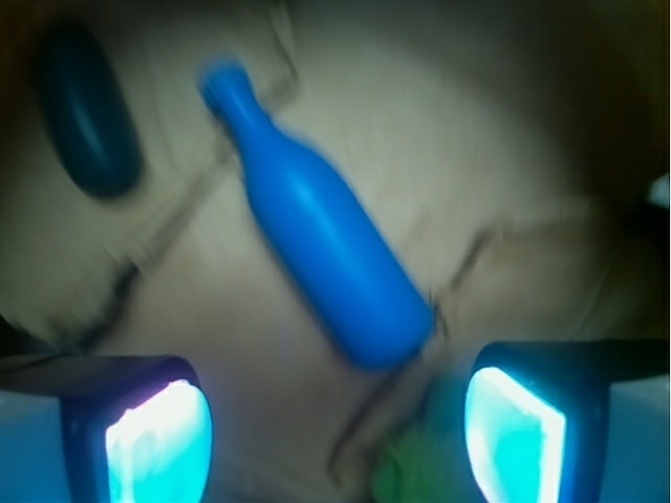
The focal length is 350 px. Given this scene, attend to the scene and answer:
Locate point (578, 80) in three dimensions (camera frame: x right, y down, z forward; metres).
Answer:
(0.092, -0.062, 0.113)

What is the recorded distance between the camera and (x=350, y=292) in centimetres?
10.8

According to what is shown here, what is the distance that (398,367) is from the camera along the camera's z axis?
0.136 m

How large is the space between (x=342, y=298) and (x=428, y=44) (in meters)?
0.100

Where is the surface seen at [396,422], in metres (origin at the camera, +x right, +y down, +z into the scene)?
(0.031, 0.066, 0.135)

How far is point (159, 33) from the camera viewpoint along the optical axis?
125mm

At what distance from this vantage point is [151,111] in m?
0.126

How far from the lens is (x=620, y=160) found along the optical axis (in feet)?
0.395

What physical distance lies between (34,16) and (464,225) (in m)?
0.192

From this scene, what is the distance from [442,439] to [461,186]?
0.323 feet

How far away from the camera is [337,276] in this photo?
0.108 m

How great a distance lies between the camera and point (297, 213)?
107mm

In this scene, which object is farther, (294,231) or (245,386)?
(245,386)

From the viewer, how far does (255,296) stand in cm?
13.3

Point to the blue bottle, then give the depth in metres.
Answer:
(320,236), 0.107 metres

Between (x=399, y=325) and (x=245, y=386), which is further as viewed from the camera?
(x=245, y=386)

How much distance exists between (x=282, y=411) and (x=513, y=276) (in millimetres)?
104
